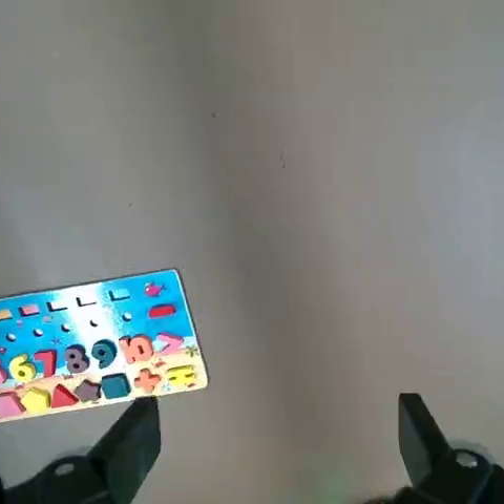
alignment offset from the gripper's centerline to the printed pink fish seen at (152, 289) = left by 192 millimeters; down by 35 millimeters
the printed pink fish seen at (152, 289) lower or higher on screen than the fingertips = higher
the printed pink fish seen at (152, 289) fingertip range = 420 millimeters
